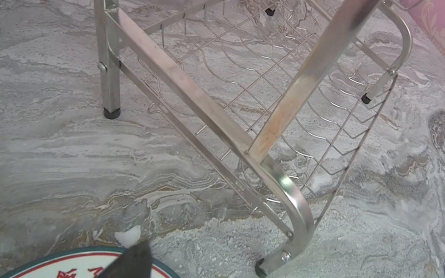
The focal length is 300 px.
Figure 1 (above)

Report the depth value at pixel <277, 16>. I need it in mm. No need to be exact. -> 534 mm
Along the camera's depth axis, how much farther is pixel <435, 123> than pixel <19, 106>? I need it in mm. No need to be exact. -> 146 mm
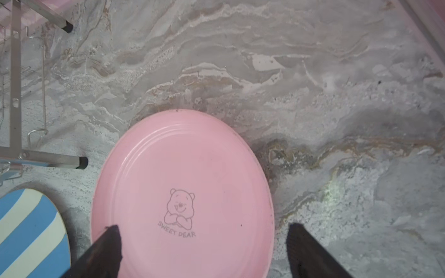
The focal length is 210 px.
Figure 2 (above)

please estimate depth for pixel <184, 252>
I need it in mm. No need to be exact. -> 240 mm
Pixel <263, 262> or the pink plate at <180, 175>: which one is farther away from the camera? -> The pink plate at <180, 175>
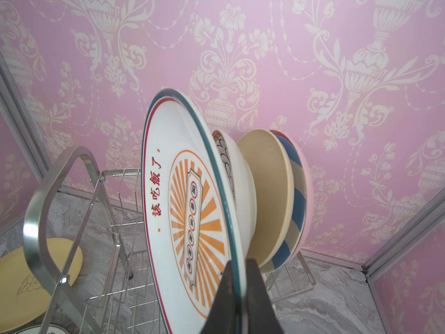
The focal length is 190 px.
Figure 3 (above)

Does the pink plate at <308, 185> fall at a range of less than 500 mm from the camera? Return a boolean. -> True
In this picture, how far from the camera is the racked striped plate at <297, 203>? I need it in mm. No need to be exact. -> 226 mm
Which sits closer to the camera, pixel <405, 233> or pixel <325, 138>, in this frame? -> Pixel <325, 138>
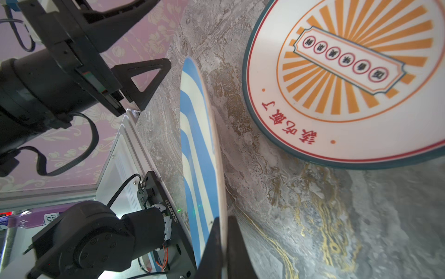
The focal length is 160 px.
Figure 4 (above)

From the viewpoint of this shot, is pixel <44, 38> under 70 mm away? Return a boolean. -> False
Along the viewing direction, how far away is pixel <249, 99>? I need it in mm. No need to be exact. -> 189 mm
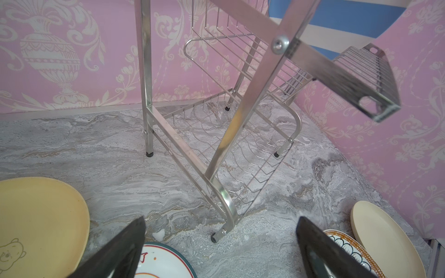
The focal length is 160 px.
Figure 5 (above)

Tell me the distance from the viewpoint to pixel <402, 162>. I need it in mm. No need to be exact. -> 558 mm
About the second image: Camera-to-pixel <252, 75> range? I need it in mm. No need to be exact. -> 250 mm
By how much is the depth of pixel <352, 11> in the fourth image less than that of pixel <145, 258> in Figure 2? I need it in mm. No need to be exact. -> 97 mm
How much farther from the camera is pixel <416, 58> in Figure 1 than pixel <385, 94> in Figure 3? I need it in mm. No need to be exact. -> 237 mm
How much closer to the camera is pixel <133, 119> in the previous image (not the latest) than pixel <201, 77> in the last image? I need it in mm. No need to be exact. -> 94 mm
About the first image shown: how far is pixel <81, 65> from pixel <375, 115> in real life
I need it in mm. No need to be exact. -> 420 mm
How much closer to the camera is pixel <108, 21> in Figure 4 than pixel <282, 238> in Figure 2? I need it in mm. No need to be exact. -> 103 mm
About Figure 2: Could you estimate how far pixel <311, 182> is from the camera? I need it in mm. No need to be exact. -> 222 mm
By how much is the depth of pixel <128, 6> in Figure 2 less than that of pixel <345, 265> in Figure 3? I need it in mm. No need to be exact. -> 316 mm
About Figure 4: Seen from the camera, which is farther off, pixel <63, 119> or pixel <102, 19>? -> Pixel <63, 119>
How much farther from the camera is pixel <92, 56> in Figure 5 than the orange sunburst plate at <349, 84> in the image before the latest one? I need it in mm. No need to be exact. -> 196 mm
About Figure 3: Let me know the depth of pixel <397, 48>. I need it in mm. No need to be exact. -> 312 mm
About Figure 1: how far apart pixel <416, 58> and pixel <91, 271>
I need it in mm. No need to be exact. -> 662 mm
